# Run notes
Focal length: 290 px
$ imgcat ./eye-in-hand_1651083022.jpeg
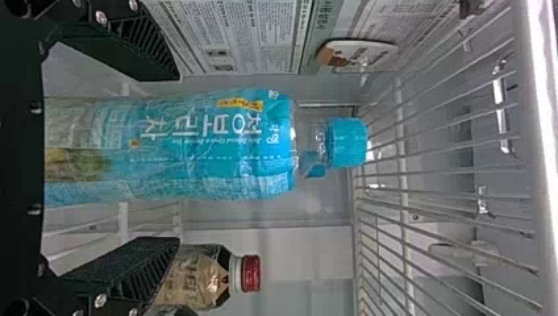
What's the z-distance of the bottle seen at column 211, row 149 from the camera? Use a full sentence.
The scene depth at the bottle seen at column 211, row 149 is 0.143 m.

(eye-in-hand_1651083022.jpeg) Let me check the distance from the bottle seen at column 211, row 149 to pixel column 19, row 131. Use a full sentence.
The bottle seen at column 211, row 149 and pixel column 19, row 131 sit about 0.076 m from each other.

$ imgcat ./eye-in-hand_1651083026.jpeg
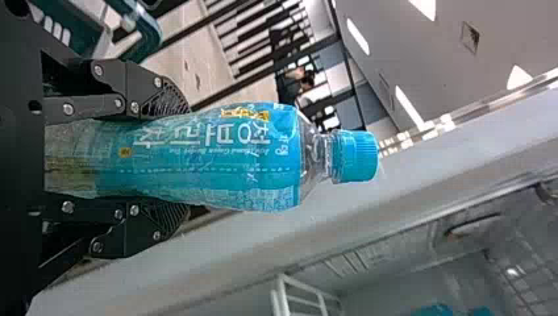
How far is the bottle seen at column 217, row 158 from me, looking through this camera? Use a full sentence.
From where the picture was taken, the bottle seen at column 217, row 158 is about 0.118 m away.

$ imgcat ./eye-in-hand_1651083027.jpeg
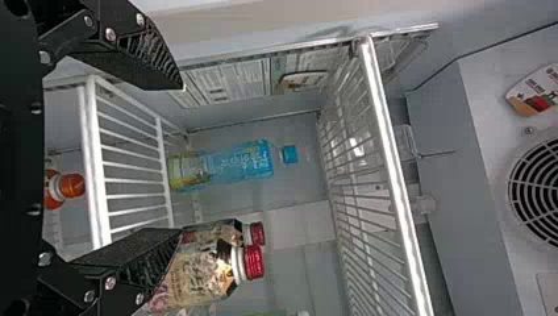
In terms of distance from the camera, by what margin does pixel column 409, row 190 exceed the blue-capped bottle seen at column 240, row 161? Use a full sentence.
The camera's distance to pixel column 409, row 190 is greater than its distance to the blue-capped bottle seen at column 240, row 161 by 0.169 m.

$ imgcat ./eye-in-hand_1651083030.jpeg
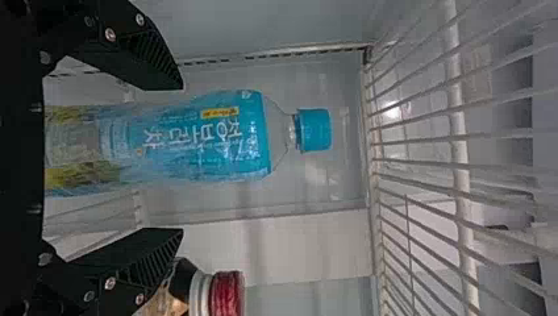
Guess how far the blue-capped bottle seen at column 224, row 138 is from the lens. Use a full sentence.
The z-distance from the camera to the blue-capped bottle seen at column 224, row 138 is 0.176 m.

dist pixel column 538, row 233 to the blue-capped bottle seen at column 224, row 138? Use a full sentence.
In the real scene, pixel column 538, row 233 and the blue-capped bottle seen at column 224, row 138 are separated by 0.349 m, point to point.

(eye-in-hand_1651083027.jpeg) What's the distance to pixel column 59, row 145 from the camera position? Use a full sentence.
The distance between the lens and pixel column 59, row 145 is 0.544 m.

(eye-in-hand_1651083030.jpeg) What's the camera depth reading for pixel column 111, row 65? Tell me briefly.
Pixel column 111, row 65 is at a depth of 0.136 m.

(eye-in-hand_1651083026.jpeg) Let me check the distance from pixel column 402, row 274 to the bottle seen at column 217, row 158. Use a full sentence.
The segment joining pixel column 402, row 274 and the bottle seen at column 217, row 158 has a length of 0.534 m.

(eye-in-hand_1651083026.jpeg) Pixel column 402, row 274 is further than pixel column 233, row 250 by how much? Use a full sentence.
The depth of pixel column 402, row 274 minus the depth of pixel column 233, row 250 comes out to 0.263 m.

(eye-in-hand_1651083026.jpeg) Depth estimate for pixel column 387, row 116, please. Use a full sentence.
The estimated depth of pixel column 387, row 116 from the camera is 5.768 m.

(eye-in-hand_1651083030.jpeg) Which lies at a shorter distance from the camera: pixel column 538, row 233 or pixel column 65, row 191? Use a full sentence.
Between pixel column 538, row 233 and pixel column 65, row 191, the lens is nearest to pixel column 65, row 191.

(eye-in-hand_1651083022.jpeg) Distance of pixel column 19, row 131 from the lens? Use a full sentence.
The z-distance from the camera to pixel column 19, row 131 is 0.076 m.

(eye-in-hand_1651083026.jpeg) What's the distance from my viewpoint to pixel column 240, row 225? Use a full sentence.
Relative to the camera, pixel column 240, row 225 sits at a depth of 0.283 m.

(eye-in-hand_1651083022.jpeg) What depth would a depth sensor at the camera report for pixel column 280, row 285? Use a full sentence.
The distance between the lens and pixel column 280, row 285 is 0.456 m.

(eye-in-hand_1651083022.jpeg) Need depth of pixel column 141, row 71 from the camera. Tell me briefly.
The scene depth at pixel column 141, row 71 is 0.154 m.

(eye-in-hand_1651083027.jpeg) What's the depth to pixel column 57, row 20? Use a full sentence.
The estimated depth of pixel column 57, row 20 from the camera is 0.095 m.

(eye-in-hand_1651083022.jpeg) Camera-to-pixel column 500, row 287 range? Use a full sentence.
As far as I can tell, pixel column 500, row 287 is 0.158 m from the camera.

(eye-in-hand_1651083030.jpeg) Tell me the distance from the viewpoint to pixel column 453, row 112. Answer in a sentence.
The distance between the camera and pixel column 453, row 112 comes out to 0.171 m.

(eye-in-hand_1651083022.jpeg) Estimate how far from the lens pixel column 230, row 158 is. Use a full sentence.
Measured from the camera, pixel column 230, row 158 is 0.143 m away.

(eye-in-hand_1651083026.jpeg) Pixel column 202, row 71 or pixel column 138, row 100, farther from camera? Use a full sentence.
Comparing how far pixel column 202, row 71 and pixel column 138, row 100 are from the camera, the farther is pixel column 202, row 71.

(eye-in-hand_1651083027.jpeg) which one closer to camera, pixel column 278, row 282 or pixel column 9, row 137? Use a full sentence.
Between pixel column 9, row 137 and pixel column 278, row 282, the nearer to the camera turns out to be pixel column 9, row 137.

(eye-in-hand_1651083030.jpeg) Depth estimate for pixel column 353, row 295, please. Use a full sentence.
The z-distance from the camera to pixel column 353, row 295 is 0.363 m.

